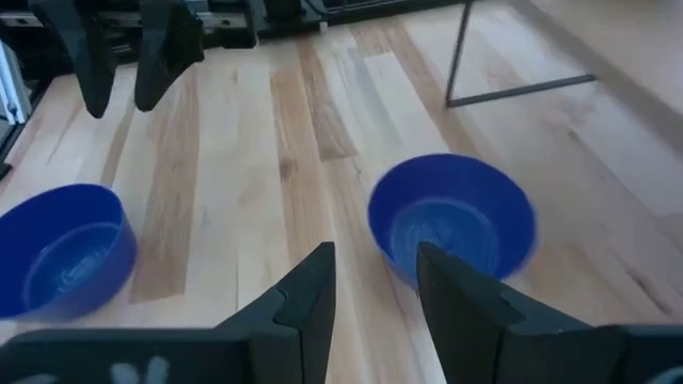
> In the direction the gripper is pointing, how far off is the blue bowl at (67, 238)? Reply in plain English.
Estimated 181 mm.
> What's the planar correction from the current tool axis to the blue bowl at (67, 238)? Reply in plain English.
The gripper should go 262 mm left and 92 mm down.
